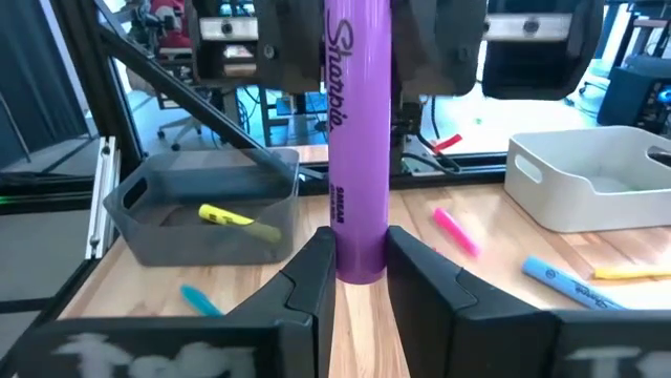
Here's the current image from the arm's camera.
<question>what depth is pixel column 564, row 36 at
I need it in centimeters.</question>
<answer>Roughly 14.5cm.</answer>
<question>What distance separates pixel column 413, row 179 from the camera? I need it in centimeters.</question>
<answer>I'd estimate 50.5cm.</answer>
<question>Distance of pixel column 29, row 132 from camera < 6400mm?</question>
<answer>Yes</answer>
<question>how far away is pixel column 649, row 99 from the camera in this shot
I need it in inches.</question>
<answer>Its depth is about 102.3in.</answer>
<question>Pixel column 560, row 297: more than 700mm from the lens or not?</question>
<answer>No</answer>
